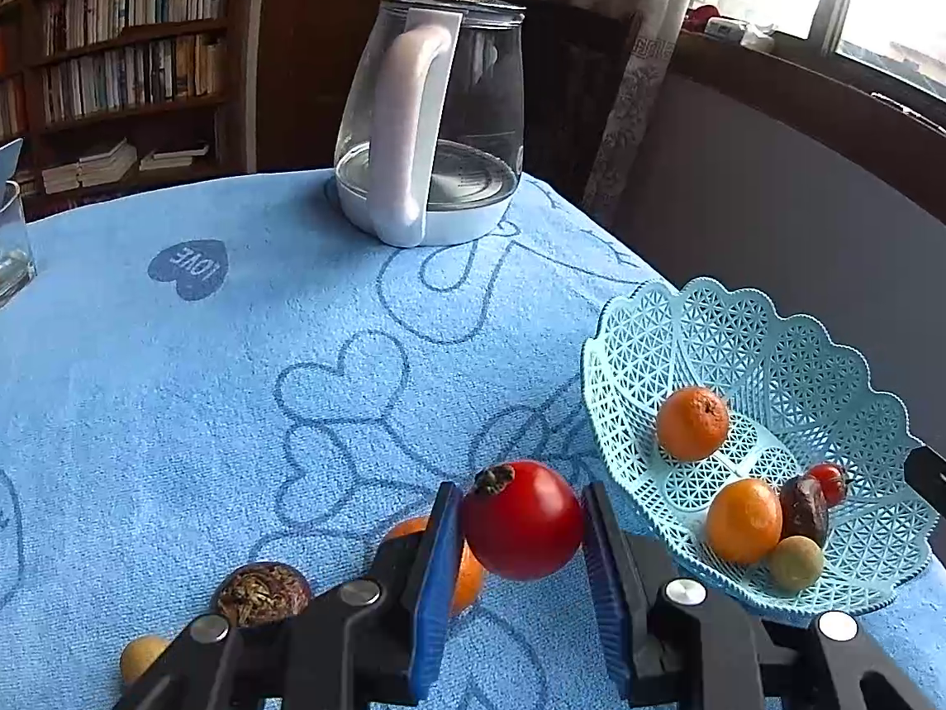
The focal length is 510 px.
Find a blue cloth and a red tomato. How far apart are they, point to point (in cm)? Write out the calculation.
Blue cloth: at (221, 378), depth ≈ 23.3 cm
Red tomato: at (520, 516), depth ≈ 11.1 cm
Offset across the image ≈ 15.9 cm
Depth offset = 23.3 - 11.1 = 12.2 cm
Straight-line distance = √(offset across the image² + depth offset²) = √(15.9² + 12.2²) = 20.0 cm
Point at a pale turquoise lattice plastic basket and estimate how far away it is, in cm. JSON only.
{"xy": [805, 404], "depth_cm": 29.1}
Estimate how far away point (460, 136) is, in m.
0.331
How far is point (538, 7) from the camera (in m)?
1.047
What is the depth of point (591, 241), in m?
0.421
